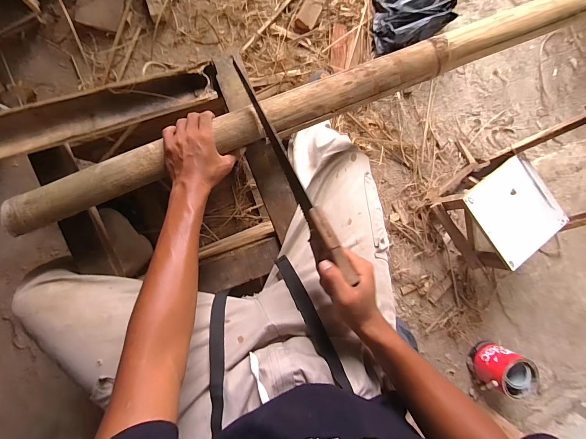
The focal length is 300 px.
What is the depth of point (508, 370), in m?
1.079
